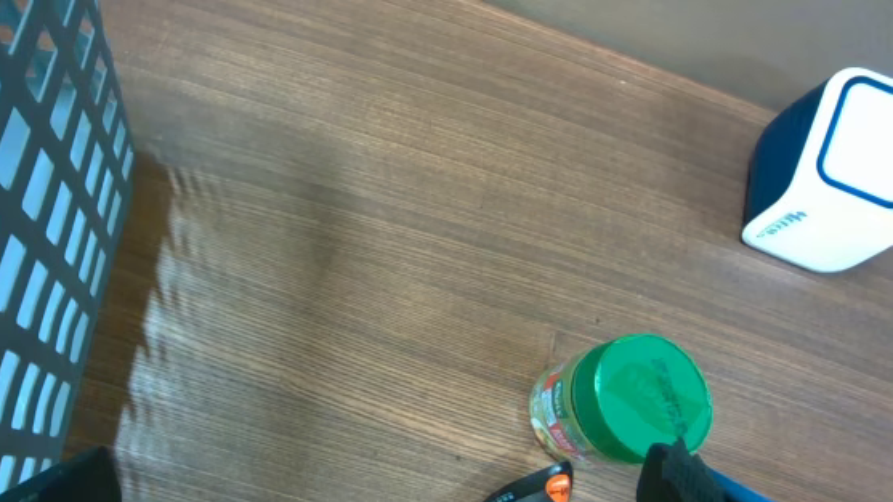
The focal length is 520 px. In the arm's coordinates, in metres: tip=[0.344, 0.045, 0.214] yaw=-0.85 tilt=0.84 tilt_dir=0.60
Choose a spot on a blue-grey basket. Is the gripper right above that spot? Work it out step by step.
Blue-grey basket: pixel (0, 151)
Spot straight below the gripper: (324, 489)
Offset right in the image ≈ -0.118 m
Offset up in the image ≈ 0.100 m
Image right, in the arm's axes = (cos(yaw), sin(yaw)) = (cos(-0.85), sin(-0.85)) = (0.660, -0.751)
Image up, in the arm's axes = (-sin(yaw), cos(yaw)) = (0.751, 0.660)
Move = offset right * image right + offset up * image up = -0.118 * (0.660, -0.751) + 0.100 * (0.751, 0.660) = (-0.003, 0.155) m
Goal = tip + move = (0.344, 0.045) + (-0.003, 0.155) = (0.341, 0.200) m
Distance to move = sqrt((-0.003)^2 + 0.155^2) = 0.155 m
Lined up (within 0.02 m)? 0.155 >= 0.02, so no
